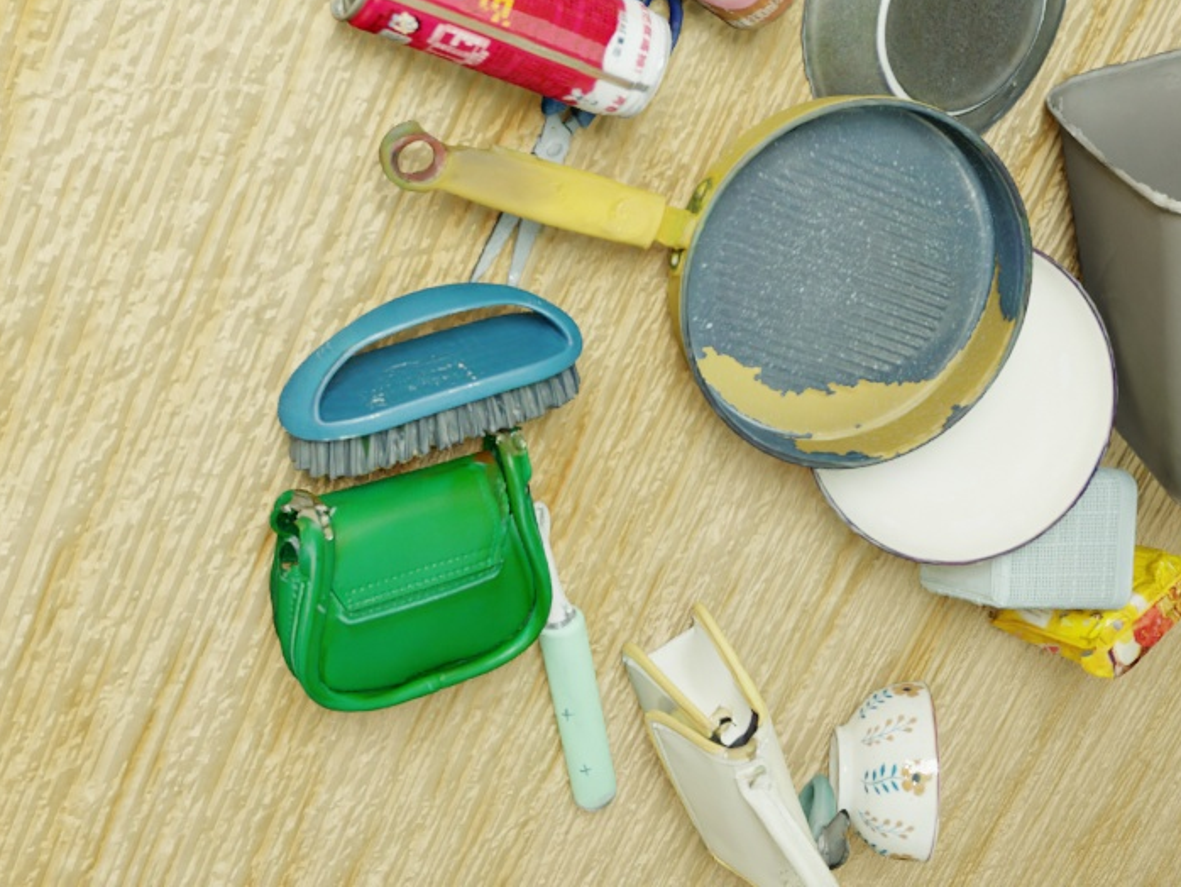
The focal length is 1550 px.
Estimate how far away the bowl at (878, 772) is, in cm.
101.3
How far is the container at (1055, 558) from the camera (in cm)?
98.2
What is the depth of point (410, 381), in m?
0.681
